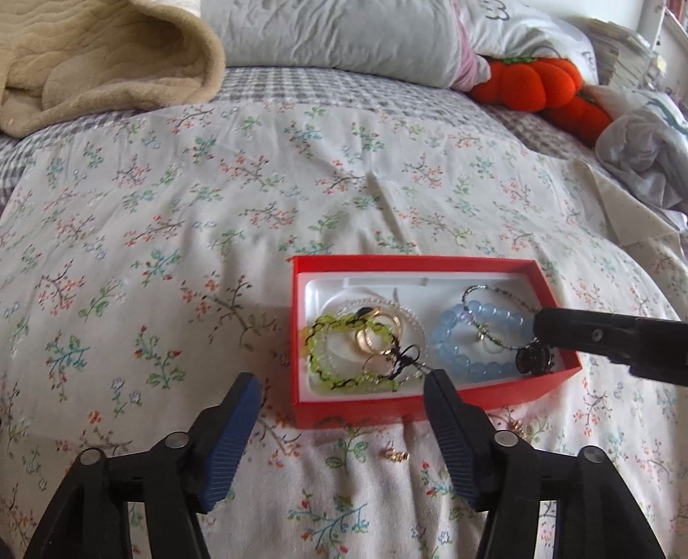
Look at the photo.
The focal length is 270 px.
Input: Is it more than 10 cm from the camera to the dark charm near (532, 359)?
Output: Yes
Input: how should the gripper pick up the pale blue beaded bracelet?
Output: Pinch it gently by a few beads and lift slowly so it doesn't snag on the other jewelry or stretch.
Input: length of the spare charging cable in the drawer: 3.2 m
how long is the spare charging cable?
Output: The spare charging cable is 3.2 m long.
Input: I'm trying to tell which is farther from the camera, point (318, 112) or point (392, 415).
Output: Point (318, 112)
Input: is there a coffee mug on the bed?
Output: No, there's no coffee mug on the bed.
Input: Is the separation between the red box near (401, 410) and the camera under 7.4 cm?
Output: No
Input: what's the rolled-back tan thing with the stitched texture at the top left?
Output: a quilted blanket or pad
